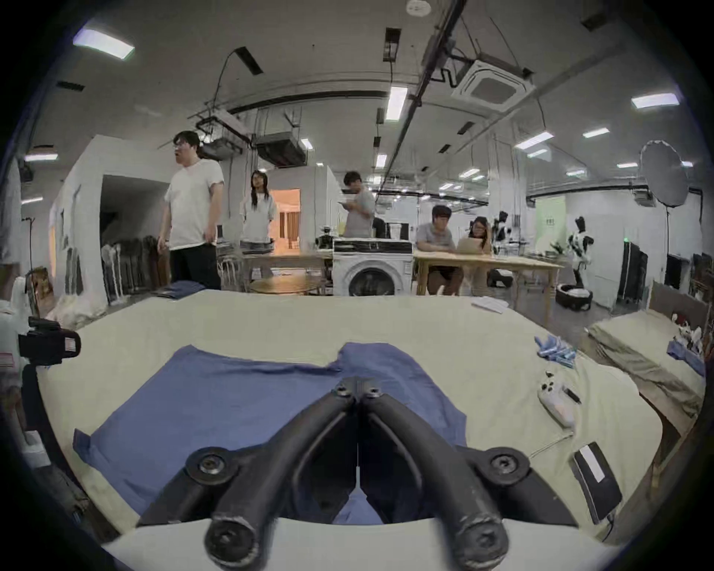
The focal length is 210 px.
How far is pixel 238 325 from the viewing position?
668 millimetres

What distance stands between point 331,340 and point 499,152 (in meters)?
7.39

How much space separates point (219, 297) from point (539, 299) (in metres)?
4.41

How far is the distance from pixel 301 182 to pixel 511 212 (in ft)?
21.33

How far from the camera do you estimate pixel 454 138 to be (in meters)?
6.55

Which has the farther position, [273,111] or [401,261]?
[273,111]

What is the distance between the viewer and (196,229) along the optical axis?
1158 mm

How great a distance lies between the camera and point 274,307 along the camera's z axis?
2.899ft

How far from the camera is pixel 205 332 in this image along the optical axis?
582 millimetres

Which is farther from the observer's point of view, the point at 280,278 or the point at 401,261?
the point at 280,278

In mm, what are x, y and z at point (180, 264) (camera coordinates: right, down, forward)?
(-1286, -158, 1191)

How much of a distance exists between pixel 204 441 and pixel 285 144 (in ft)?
19.14

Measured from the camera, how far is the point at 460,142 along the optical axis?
21.724ft

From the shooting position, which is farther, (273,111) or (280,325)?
(273,111)

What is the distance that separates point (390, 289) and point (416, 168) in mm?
8098

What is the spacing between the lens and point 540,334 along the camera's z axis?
58.7 cm

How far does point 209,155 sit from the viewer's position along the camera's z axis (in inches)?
164.89

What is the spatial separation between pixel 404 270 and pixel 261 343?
1185 millimetres

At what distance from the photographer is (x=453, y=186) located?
296.46 inches

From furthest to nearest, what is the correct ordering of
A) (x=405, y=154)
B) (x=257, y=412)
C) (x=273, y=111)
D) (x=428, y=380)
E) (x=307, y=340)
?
(x=405, y=154), (x=273, y=111), (x=307, y=340), (x=428, y=380), (x=257, y=412)

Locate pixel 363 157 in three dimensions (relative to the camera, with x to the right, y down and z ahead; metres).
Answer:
(0.274, -5.133, 7.443)

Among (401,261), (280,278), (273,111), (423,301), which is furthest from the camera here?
(273,111)

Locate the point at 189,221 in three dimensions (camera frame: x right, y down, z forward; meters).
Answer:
(-1.164, -0.450, 1.124)
